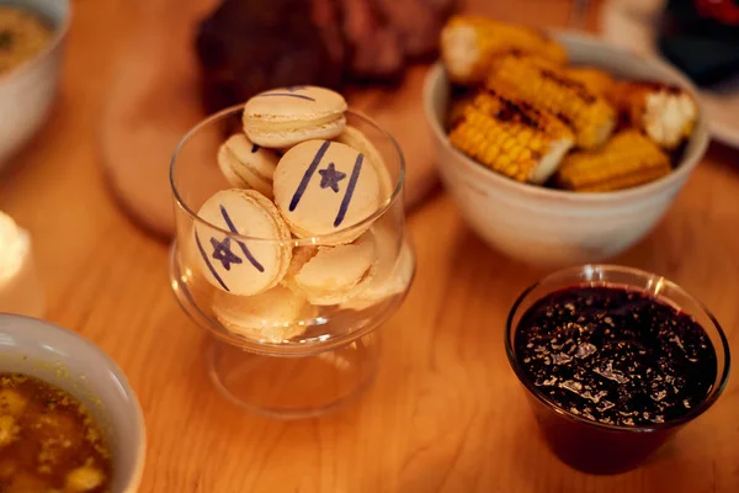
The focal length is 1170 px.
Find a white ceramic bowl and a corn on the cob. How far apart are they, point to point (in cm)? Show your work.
White ceramic bowl: at (557, 208), depth ≈ 55.7 cm
Corn on the cob: at (556, 96), depth ≈ 58.4 cm
Gap in the image plane ≈ 5.7 cm
Depth gap = 58.4 - 55.7 = 2.7 cm
Straight-line distance = sqrt(gap in the image plane^2 + depth gap^2) = sqrt(5.7^2 + 2.7^2) = 6.3 cm
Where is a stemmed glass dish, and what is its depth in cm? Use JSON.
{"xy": [276, 325], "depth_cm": 51.5}
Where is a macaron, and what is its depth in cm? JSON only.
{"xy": [325, 189], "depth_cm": 50.1}
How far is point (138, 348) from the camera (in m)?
0.58
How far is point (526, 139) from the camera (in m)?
0.56
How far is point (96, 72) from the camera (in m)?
0.77
